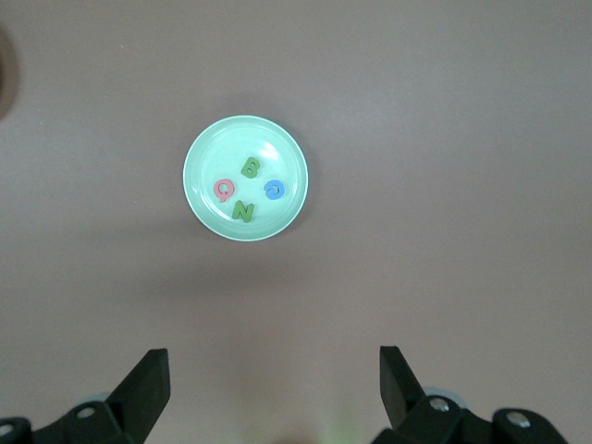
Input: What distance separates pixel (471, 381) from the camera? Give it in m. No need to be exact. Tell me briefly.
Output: Pixel (471, 381) is at a depth of 0.65 metres.
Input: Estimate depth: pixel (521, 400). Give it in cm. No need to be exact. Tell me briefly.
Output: The distance from the camera to pixel (521, 400) is 66 centimetres.
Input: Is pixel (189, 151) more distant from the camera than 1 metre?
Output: no
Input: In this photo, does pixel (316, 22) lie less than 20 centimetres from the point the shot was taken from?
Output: no
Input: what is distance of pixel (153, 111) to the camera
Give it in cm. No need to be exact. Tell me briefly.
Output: Pixel (153, 111) has a depth from the camera of 57 centimetres.
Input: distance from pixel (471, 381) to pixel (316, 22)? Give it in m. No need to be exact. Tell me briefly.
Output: A straight line from pixel (471, 381) to pixel (316, 22) would be 0.68 metres long.
